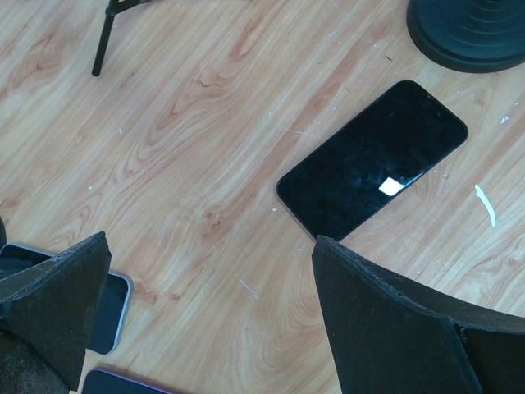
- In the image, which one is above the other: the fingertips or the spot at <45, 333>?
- The fingertips.
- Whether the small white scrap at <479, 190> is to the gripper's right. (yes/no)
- Yes.
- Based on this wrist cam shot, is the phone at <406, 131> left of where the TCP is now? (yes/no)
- No.
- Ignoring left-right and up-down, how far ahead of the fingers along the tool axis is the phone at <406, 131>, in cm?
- 14.5 cm.
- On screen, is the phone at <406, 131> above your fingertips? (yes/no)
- Yes.
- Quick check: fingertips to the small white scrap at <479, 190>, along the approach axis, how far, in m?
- 0.098 m.
